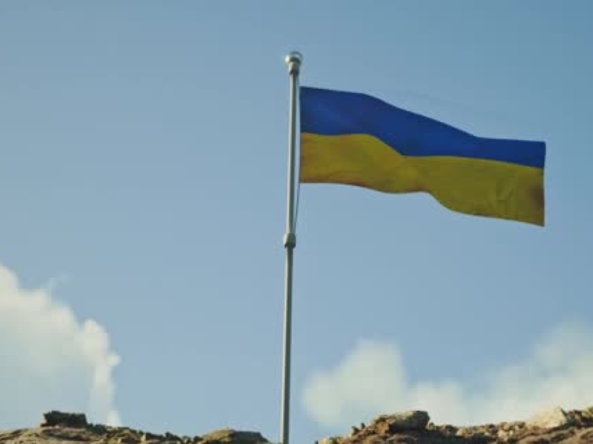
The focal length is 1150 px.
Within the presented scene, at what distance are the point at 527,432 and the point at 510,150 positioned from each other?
281 inches

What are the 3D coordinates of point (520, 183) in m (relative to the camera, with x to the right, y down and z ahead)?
(4.27, -0.73, 21.81)

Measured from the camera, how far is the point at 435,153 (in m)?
21.8

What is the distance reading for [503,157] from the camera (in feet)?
71.7

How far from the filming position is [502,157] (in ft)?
71.7

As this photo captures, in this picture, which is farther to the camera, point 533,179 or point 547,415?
point 547,415

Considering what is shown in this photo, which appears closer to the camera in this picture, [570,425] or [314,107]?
[314,107]

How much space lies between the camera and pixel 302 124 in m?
20.8

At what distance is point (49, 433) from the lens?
2721cm

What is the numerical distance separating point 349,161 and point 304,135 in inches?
38.0

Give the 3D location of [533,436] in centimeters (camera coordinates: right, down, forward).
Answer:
(519, 469, 2495)

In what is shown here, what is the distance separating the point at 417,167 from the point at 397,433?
276 inches

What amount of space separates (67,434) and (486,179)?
12.0 meters

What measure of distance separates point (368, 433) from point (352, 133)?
25.9 feet

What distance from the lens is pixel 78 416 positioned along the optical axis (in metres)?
28.7

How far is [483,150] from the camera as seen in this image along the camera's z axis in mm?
21936

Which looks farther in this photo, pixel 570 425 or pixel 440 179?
pixel 570 425

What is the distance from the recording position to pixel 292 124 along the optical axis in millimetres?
19958

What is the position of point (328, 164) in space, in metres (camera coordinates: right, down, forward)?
(0.58, -1.04, 20.65)

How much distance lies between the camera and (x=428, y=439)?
25.2m

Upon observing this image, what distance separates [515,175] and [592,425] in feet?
23.9
